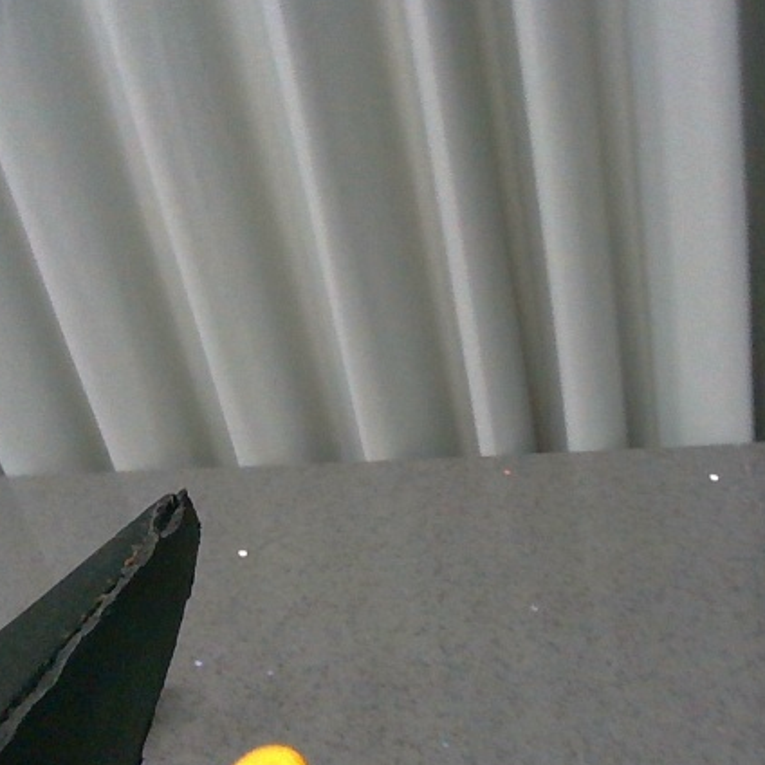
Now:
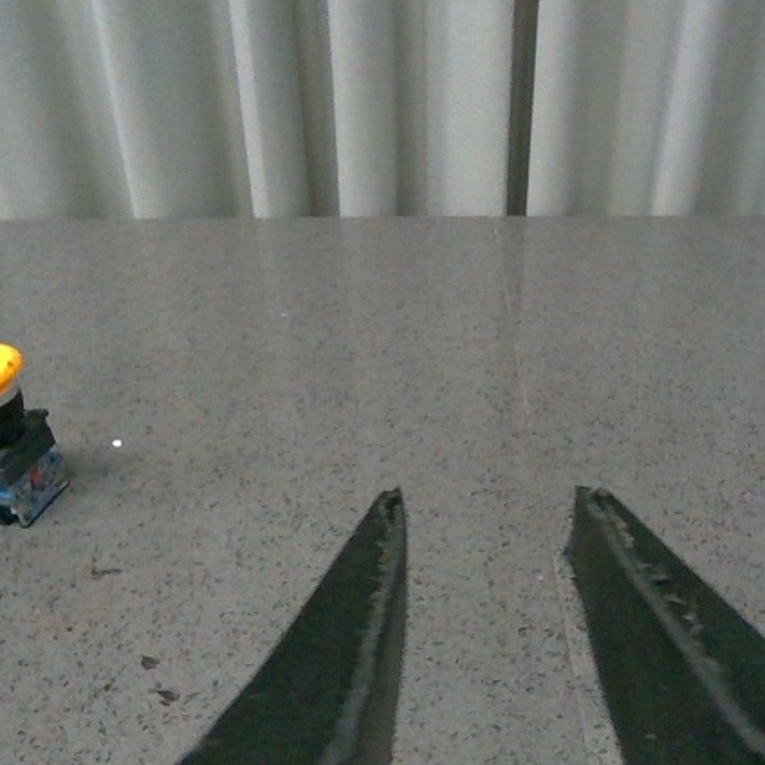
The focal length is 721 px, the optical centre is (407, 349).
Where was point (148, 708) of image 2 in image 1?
out of view
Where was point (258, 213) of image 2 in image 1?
[485, 450]
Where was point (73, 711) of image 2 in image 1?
out of view
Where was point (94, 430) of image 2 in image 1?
out of view
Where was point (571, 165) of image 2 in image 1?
out of view
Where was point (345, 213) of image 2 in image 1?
[573, 446]
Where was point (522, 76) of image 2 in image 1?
[760, 302]
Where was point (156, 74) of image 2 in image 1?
[383, 330]
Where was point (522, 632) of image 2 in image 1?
out of view
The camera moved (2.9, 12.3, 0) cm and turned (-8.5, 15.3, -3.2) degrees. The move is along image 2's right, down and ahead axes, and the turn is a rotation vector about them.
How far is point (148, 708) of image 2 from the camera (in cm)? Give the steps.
Same point in image 1: out of view, so can't triangulate
Depth ≈ 24.6 cm
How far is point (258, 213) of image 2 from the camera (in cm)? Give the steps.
Same point in image 1: (485, 450)
Lens distortion: small
With the camera's turn undone = (485, 450) rotated by (8.5, -15.3, 3.2) degrees = (288, 341)
Disparity in y = 341 - 213 = 128 px
Pixels from centre = 341 - 349 = -8 px
Depth = (focal length · move down - pixels from centre · move ahead) / disparity = (721 · 12.3 - (-8) · 0) / 128 = (8868.3 - 0) / 128 = 8868.3 / 128 = 69.3 cm
